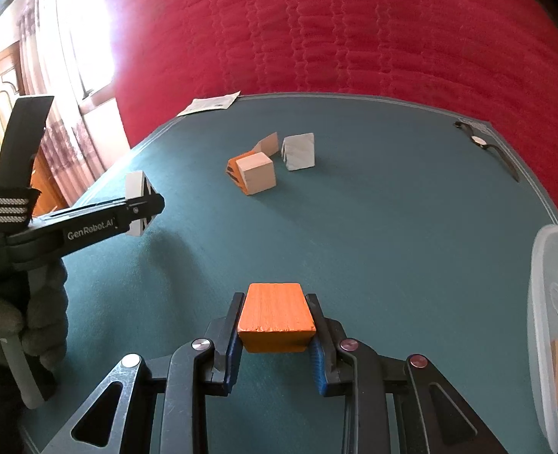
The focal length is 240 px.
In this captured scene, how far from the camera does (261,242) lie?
7.25 inches

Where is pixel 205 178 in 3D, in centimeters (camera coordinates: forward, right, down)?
(26.5, -8.6, -5.8)

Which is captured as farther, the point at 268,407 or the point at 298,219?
the point at 298,219

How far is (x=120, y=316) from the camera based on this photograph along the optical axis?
0.146 meters

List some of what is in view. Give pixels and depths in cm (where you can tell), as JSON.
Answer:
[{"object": "clear plastic container", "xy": [551, 304]}, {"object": "wristwatch", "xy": [480, 142]}, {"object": "orange block", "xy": [276, 317], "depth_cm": 8.9}]

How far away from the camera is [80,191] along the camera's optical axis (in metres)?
1.527

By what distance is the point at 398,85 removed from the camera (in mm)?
415

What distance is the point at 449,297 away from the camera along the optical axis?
0.127 m

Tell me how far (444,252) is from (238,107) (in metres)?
0.463

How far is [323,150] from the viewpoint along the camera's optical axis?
0.278 metres

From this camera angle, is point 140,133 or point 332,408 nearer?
point 332,408

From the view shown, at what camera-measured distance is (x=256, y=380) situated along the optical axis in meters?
0.111

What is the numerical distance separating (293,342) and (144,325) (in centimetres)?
12.0

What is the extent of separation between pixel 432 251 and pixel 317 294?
99 millimetres

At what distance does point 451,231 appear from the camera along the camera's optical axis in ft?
0.543

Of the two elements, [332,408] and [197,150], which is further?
[197,150]

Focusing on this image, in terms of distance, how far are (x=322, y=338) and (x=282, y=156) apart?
22.3 cm

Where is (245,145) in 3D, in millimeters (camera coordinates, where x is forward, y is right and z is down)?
(315, -46, -115)
